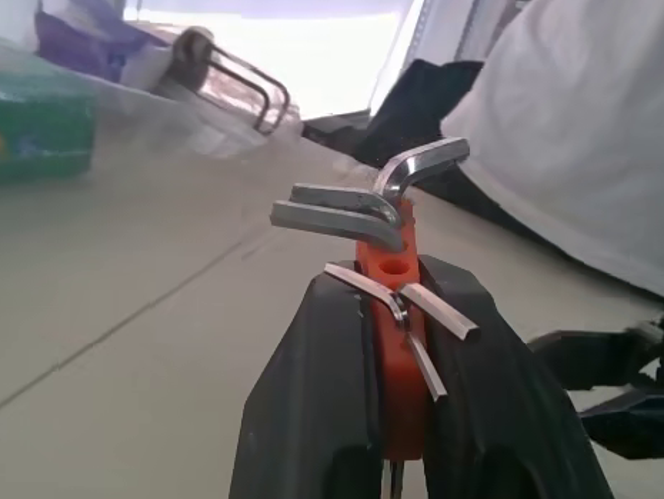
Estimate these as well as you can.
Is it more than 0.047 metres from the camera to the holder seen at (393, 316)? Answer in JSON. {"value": true}
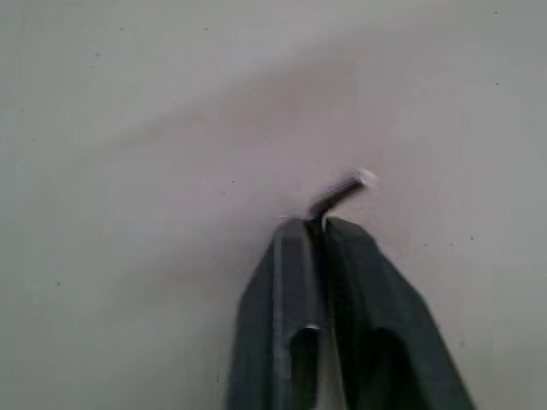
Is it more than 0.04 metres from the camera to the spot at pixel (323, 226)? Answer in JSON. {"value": true}
